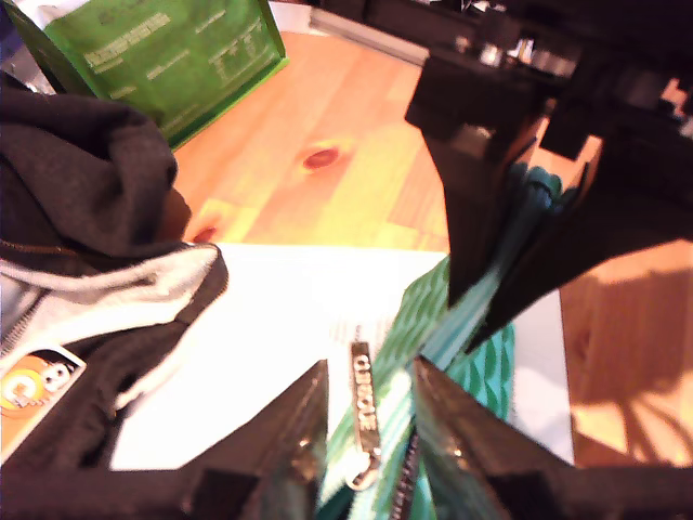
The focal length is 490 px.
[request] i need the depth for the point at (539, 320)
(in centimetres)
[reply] 28.7cm
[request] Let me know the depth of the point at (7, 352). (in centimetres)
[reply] 29.6cm
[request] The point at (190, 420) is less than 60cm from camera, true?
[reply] yep
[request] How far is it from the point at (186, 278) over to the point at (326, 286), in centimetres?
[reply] 9.0cm
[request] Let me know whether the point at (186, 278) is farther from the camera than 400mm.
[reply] nope
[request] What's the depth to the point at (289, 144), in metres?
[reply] 0.402m
